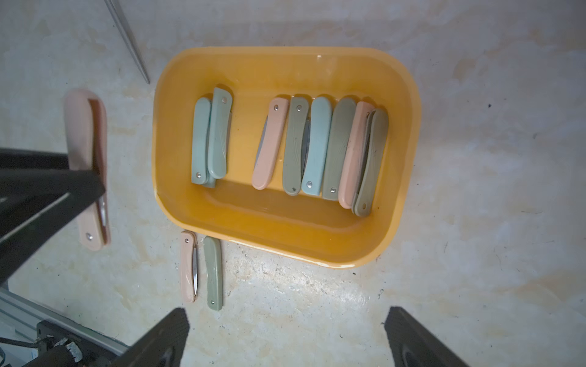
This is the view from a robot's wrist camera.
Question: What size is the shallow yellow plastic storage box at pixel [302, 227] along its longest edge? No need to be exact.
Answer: 24 centimetres

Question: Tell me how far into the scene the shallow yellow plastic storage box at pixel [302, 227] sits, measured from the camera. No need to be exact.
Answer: 24 centimetres

